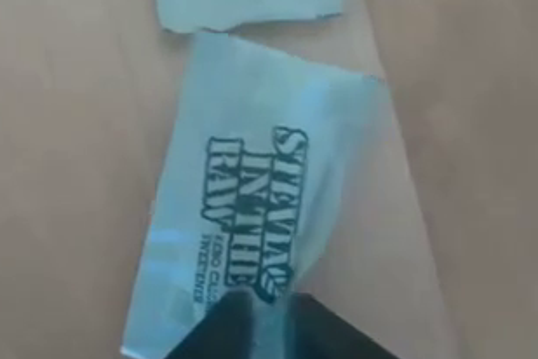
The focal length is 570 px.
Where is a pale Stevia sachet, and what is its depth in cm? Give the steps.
Position in the image: (255, 209)
Edges: (156, 191), (328, 237)
Size in pixels = sqrt((328 - 156)**2 + (237 - 191)**2) = 178 px
Physical size ~ 3.1 cm
Depth = focal length * physical size / size in pixels = 570 * 3.1 / 178 = 9.9 cm
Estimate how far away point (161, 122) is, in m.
0.096
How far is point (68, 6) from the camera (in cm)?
9.3
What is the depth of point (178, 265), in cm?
9.8
